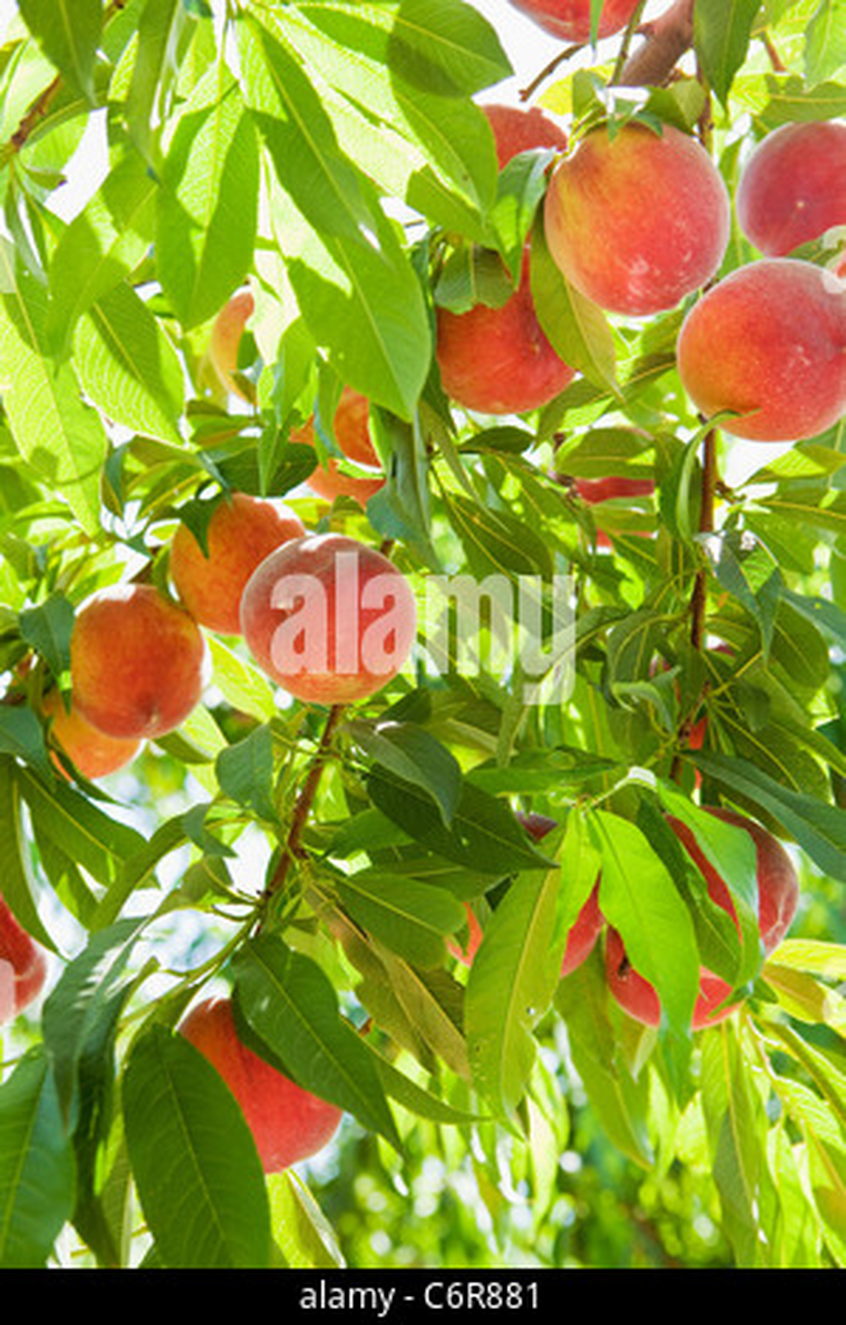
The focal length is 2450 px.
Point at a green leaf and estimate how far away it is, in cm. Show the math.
Position in the image: (336, 235)
Edges: (249, 15), (407, 418)
Size in pixels = √((407 - 249)² + (418 - 15)²) = 433 px
Real size ≈ 13.3 cm
Distance = focal length × real size / size in pixels = 2450 × 13.3 / 433 = 75.3 cm
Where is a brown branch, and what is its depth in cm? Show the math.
Position in the image: (703, 528)
Edges: (697, 649), (712, 429)
Size in pixels = √((712 - 697)² + (649 - 429)²) = 221 px
Real size ≈ 8.0 cm
Distance = focal length × real size / size in pixels = 2450 × 8.0 / 221 = 88.7 cm
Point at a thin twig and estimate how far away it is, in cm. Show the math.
Position in the image: (305, 802)
Edges: (274, 892), (339, 706)
Size in pixels = √((339 - 274)² + (892 - 706)²) = 197 px
Real size ≈ 7.0 cm
Distance = focal length × real size / size in pixels = 2450 × 7.0 / 197 = 87.1 cm
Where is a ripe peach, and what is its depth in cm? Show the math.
Position in the image: (720, 895)
Edges: (633, 1016), (779, 844)
Size in pixels = √((779 - 633)² + (1016 - 844)²) = 226 px
Real size ≈ 8.1 cm
Distance = focal length × real size / size in pixels = 2450 × 8.1 / 226 = 87.8 cm
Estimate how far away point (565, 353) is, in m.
0.863
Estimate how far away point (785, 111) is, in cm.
92.8
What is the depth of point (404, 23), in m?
0.742
